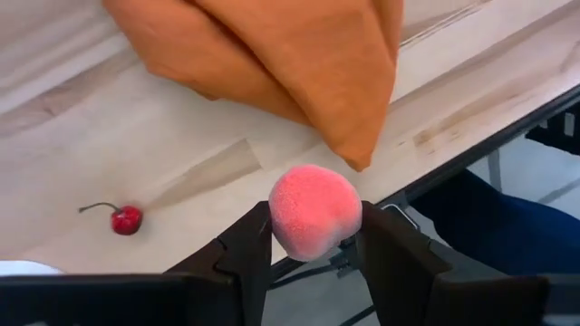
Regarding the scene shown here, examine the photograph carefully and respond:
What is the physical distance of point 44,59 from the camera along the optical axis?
18.1 cm

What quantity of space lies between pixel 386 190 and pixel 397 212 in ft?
0.086

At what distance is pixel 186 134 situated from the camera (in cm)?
22.4

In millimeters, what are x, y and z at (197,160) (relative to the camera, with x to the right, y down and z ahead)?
(-76, -4, 235)

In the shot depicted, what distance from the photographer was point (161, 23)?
17.0 centimetres

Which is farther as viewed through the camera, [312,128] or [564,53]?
[564,53]

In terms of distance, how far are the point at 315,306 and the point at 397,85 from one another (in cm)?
150.9

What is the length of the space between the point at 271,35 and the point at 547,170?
2386mm

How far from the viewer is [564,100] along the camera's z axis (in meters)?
0.331

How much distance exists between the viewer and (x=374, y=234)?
8.5 centimetres

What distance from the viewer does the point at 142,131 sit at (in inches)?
8.45

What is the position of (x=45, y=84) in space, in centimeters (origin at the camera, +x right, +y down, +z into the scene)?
(-15.8, -5.2, 18.6)

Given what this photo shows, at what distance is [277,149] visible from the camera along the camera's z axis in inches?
9.90

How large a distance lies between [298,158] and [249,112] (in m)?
0.060

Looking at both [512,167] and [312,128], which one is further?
[512,167]

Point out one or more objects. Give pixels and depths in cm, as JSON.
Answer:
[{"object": "pink fruit", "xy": [315, 211], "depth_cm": 9.4}]

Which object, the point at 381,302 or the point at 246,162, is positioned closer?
the point at 381,302

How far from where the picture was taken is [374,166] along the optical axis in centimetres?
28.9
